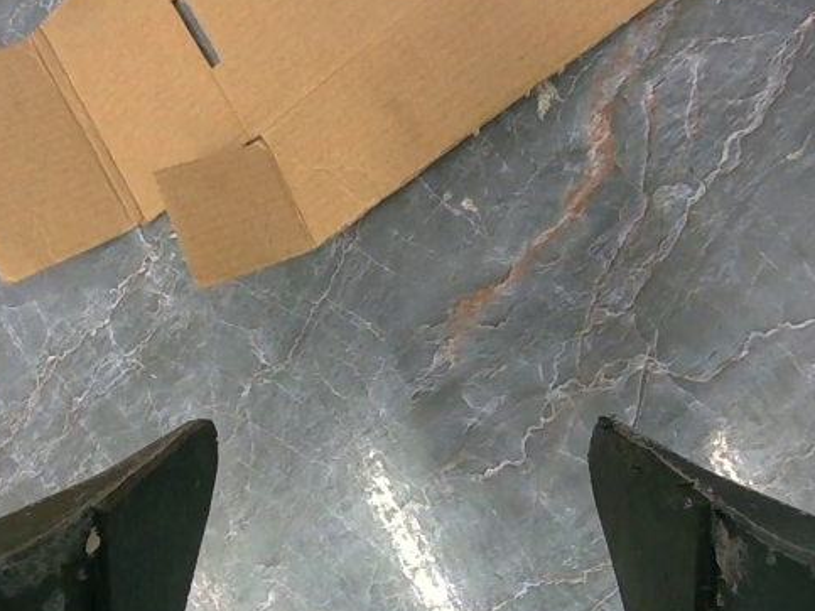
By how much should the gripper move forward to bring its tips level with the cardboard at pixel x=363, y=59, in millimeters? I'd say 122 millimeters.
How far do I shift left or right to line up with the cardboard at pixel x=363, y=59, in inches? Estimate: 0.4 inches to the left.
